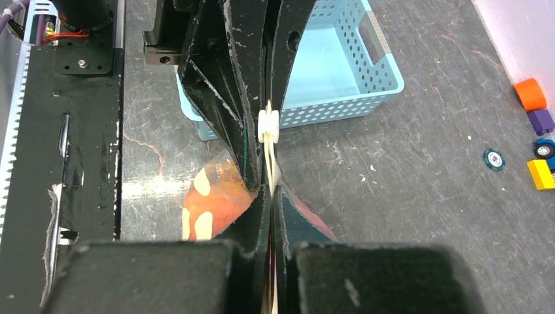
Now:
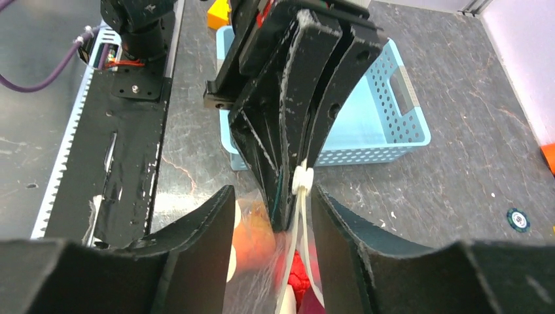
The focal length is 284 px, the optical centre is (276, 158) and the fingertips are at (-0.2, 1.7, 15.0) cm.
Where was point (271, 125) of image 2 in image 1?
[226, 71]
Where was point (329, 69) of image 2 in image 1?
out of view
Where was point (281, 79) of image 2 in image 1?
[223, 4]
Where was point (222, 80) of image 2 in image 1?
[159, 25]
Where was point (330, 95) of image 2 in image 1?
[286, 20]
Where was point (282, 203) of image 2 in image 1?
[251, 157]
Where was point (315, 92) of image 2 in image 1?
[267, 18]
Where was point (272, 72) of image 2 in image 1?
[213, 3]
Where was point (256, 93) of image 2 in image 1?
[200, 33]
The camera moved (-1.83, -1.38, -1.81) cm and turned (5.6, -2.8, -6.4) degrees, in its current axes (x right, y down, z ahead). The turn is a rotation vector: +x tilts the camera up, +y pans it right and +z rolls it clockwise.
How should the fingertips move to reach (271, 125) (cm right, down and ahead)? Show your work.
In image 1: (226, 71)
Lens distortion: small
Corrected for the turn = (226, 71) rotated by (-5.6, 2.8, 6.4) degrees = (249, 97)
Shift in y = 97 - 125 = -28 px
Pixels from centre = 97 - 158 = -61 px
Depth = (focal length * move down - pixels from centre * move ahead) / shift = (284 * (-1.38) - (-61) * (-1.81)) / (-28) = (-391.92 - 110.41) / (-28) = -502.33 / (-28) = 17.9 cm
Right of the camera = (x - centre x) * depth / focal length = (271 - 276) * 17.9 / 284 = -0.3 cm
Down from the camera = (y - centre y) * depth / focal length = (125 - 158) * 17.9 / 284 = -2.1 cm
Offset = (right, down, depth) - fingertips = (-0.3, -2.1, 17.9) - (-0.2, 1.7, 15.0) = (-0.1, -3.8, 2.9) cm
Would the fingertips close on that exact spot? no
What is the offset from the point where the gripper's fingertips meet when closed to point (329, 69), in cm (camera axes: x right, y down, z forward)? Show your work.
In image 1: out of view, so can't triangulate
Depth ≈ 14.4 cm
Right of the camera = (x - centre x) * depth / focal length = (329 - 276) * 14.4 / 284 = 2.7 cm
Down from the camera = (y - centre y) * depth / focal length = (69 - 158) * 14.4 / 284 = -4.5 cm
Offset = (right, down, depth) - fingertips = (2.7, -4.5, 14.4) - (-0.2, 1.7, 15.0) = (2.9, -6.2, -0.6) cm
Would the fingertips close on that exact spot? no
